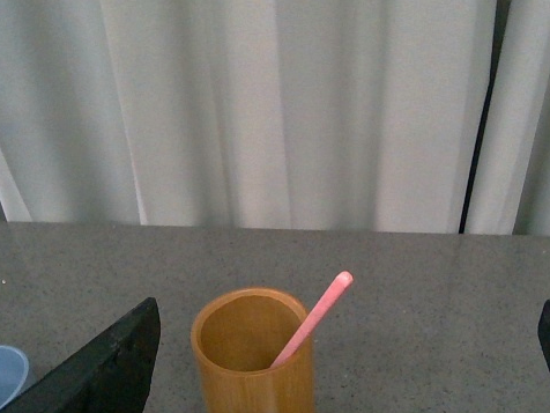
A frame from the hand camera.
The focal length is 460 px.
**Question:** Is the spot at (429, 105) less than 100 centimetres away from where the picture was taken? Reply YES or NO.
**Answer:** YES

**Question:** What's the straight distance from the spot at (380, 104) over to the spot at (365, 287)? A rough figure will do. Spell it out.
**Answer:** Twenty-three centimetres

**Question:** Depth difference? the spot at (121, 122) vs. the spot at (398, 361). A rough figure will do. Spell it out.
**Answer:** Eighteen centimetres

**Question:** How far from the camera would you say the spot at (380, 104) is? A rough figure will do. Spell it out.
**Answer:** Fifty-seven centimetres

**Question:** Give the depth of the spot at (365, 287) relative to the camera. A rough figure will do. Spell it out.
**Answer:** Fifty-four centimetres

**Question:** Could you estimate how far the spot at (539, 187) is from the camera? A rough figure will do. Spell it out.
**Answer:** Sixty-two centimetres

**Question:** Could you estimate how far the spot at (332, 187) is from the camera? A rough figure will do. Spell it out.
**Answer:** Sixty-three centimetres

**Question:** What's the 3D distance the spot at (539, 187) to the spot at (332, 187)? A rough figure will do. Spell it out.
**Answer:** Twenty-nine centimetres

